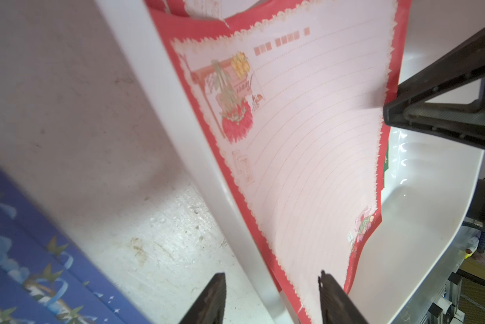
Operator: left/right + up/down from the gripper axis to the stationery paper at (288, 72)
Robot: 10 millimetres right, 85 millimetres up.
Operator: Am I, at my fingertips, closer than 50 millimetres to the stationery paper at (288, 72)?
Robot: No.
